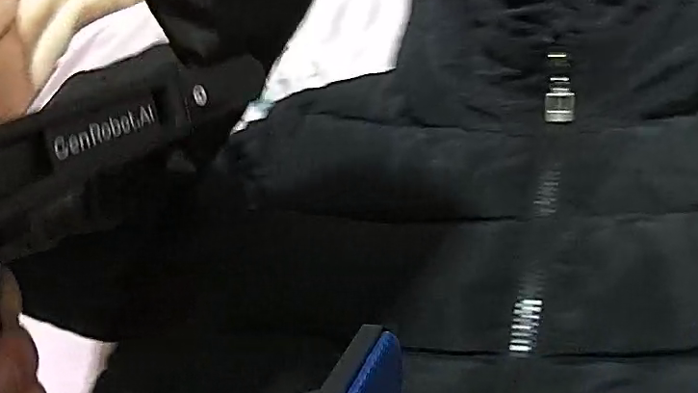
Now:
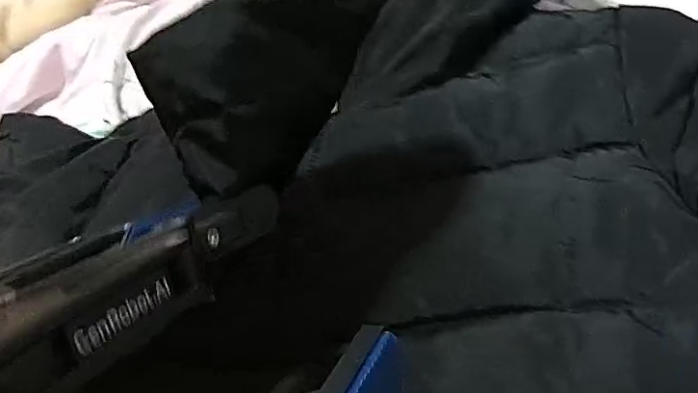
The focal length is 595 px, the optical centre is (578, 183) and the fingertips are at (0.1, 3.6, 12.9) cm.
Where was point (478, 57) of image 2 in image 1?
out of view
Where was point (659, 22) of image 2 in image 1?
out of view
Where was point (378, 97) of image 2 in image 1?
[619, 116]
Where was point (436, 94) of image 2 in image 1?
[690, 123]
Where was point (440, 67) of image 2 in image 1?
[687, 96]
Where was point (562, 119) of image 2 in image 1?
out of view
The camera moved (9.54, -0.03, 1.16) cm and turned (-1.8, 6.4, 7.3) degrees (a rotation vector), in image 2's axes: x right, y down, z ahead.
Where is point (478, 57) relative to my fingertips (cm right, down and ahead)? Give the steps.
Match in image 1: out of view, so can't triangulate
Depth ≈ 33.4 cm
Right of the camera ≈ -5.8 cm
Down from the camera ≈ -7.3 cm
Offset = (right, down, depth) − fingertips = (-5.8, -7.3, 33.4) − (0.1, 3.6, 12.9) = (-5.9, -10.9, 20.5) cm
Would closing now pinch that exact spot? no
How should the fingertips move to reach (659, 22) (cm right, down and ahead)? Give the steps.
Match in image 1: out of view, so can't triangulate
Depth ≈ 32.4 cm
Right of the camera ≈ 4.5 cm
Down from the camera ≈ -9.0 cm
Offset = (right, down, depth) − fingertips = (4.5, -9.0, 32.4) − (0.1, 3.6, 12.9) = (4.4, -12.6, 19.5) cm
Would closing now pinch that exact spot? no
